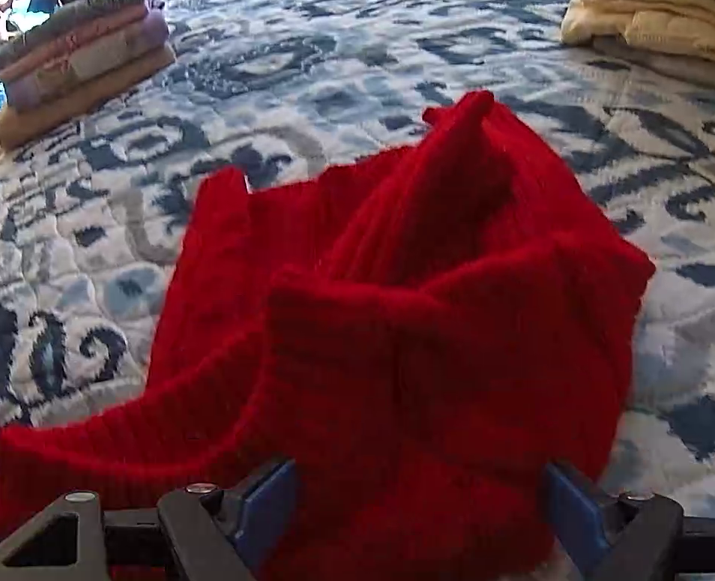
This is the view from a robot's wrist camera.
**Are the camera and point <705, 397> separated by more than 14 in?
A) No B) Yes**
A

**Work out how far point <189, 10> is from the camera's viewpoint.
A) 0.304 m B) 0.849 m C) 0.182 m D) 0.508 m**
B

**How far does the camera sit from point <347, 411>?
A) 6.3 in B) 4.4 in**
A

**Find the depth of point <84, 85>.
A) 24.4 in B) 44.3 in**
A

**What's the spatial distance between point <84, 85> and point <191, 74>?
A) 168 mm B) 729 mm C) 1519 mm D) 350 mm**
A

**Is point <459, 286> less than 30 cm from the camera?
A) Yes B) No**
A

